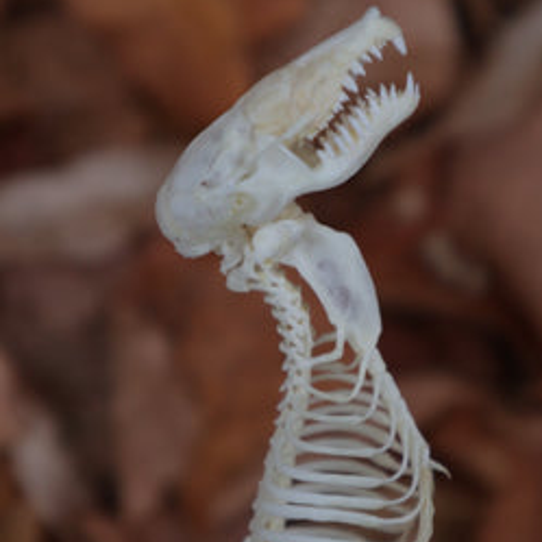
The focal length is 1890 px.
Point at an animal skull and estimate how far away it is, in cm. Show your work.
Pixel: (288, 166)
Endpoints: (240, 288), (371, 9)
Apparent size = √((371 - 240)² + (288 - 9)²) = 308 px
True size ≈ 3.9 cm
Depth = focal length × true size / apparent size = 1890 × 3.9 / 308 = 23.9 cm
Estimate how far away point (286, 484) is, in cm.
25.3
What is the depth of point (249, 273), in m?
0.242
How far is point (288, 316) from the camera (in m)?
0.245
